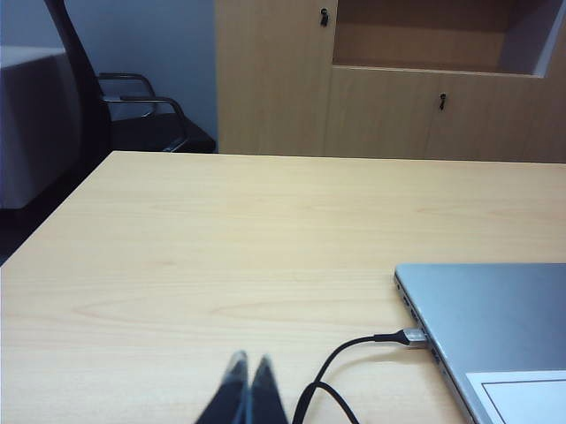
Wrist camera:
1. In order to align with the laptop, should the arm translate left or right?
right
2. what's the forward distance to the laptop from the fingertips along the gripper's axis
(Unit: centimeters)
18.3
